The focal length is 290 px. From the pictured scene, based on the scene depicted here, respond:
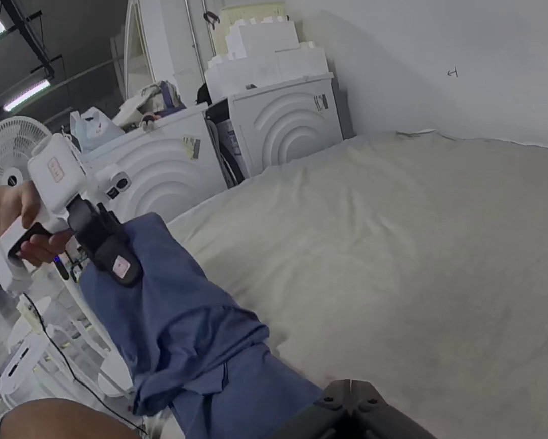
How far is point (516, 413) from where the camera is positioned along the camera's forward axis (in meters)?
0.124

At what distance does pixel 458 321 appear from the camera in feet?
0.750

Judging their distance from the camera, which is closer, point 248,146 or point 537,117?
point 537,117

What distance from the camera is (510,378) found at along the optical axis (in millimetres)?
151

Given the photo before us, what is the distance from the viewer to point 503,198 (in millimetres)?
397

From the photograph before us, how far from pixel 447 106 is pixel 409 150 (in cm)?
38.5

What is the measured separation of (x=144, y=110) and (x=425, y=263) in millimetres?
1143

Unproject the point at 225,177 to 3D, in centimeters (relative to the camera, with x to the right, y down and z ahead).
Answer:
(-20.2, -17.3, 118.2)

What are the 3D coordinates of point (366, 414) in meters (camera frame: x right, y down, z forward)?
(0.025, 0.059, 0.070)

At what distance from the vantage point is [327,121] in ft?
4.440

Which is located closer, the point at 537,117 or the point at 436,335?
the point at 436,335

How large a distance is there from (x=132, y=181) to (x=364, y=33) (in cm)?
118.2

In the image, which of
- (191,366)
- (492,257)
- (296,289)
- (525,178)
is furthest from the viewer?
(525,178)

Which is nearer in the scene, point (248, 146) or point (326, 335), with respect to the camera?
point (326, 335)

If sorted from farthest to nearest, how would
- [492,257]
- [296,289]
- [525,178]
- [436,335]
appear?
[525,178], [296,289], [492,257], [436,335]

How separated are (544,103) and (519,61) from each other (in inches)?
6.74

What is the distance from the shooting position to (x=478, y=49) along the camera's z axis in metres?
0.741

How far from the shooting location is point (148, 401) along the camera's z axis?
0.822 feet

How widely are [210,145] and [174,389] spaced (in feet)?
3.235

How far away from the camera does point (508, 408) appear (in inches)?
5.17

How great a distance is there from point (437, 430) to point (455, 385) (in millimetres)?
45

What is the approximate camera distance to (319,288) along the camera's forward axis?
366 mm

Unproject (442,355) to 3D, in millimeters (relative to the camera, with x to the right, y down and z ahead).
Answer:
(147, 123, 205)
